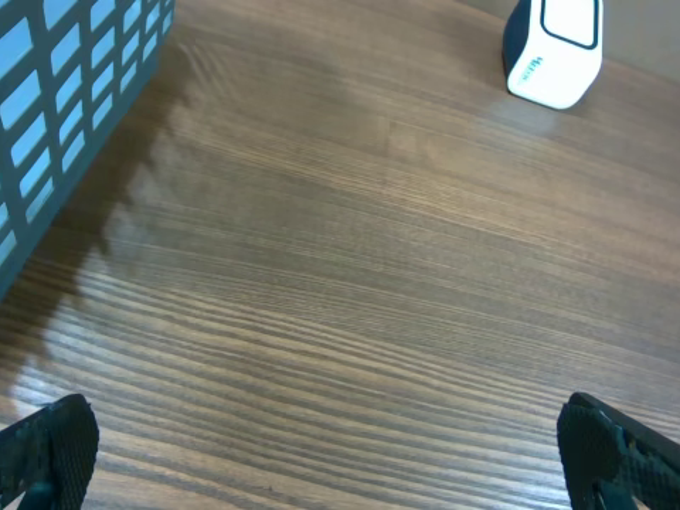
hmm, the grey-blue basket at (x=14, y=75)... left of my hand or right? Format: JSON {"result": "left"}
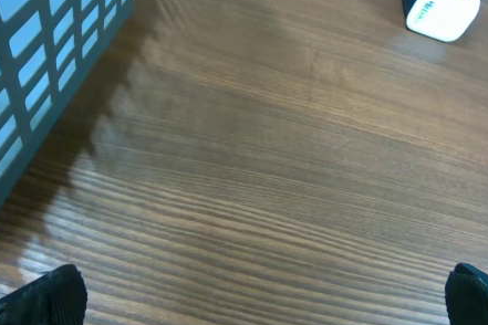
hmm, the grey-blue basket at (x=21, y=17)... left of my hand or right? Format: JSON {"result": "left"}
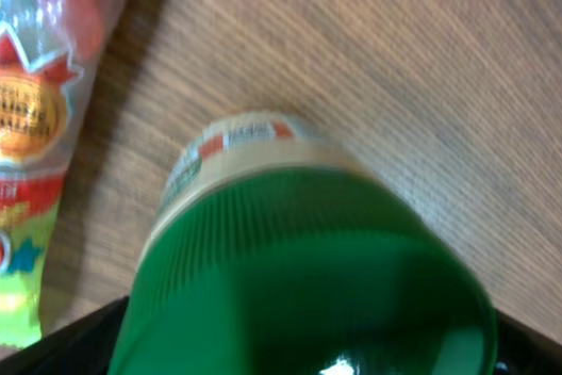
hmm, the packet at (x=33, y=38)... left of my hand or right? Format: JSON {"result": "left"}
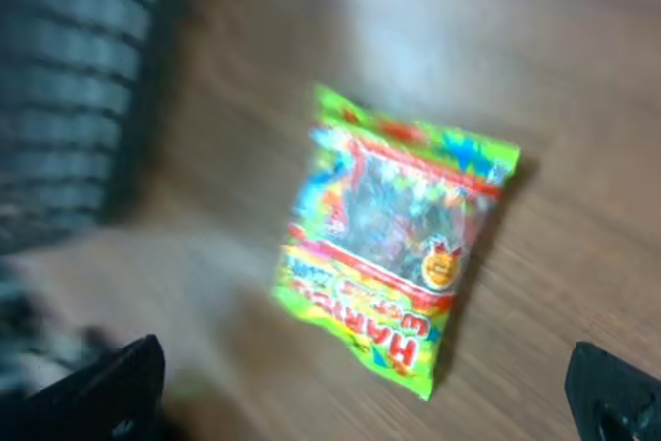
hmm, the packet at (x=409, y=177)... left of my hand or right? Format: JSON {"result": "right"}
